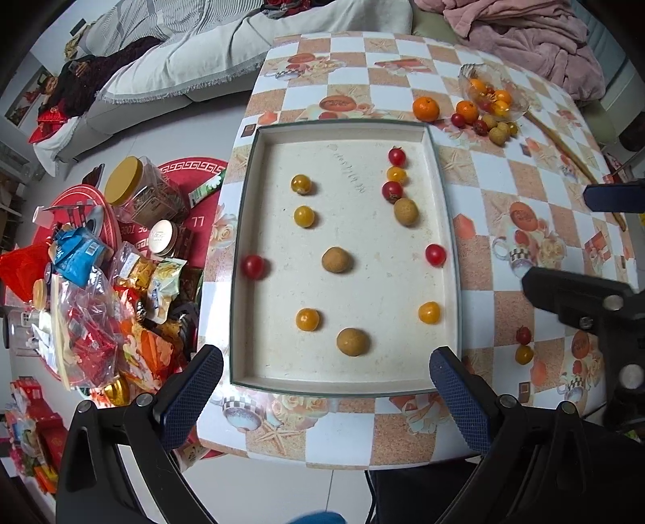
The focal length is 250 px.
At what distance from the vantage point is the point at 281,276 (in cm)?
25.1

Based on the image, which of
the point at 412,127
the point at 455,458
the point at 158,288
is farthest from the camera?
the point at 158,288

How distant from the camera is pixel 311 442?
211mm

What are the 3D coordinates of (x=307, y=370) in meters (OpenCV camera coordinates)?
(-0.017, 0.093, 0.231)

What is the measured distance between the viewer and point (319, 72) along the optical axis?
12.62 inches

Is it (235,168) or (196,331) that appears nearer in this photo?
(235,168)

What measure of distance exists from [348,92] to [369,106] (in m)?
0.04

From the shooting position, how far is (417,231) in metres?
0.25

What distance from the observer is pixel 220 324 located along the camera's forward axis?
0.829 feet

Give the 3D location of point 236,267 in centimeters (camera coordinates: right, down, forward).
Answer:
(-8.5, -0.8, 22.9)

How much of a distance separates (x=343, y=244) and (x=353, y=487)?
0.93 m

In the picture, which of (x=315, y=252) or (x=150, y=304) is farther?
(x=150, y=304)

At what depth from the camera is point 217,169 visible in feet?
1.72

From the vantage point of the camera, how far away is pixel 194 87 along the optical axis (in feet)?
2.41

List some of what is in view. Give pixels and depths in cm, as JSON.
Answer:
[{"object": "shallow cream rectangular tray", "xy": [347, 385], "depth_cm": 21.8}]

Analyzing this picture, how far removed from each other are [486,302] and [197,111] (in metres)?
1.57

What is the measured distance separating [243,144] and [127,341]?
0.39 m

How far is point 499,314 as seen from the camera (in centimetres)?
22.4
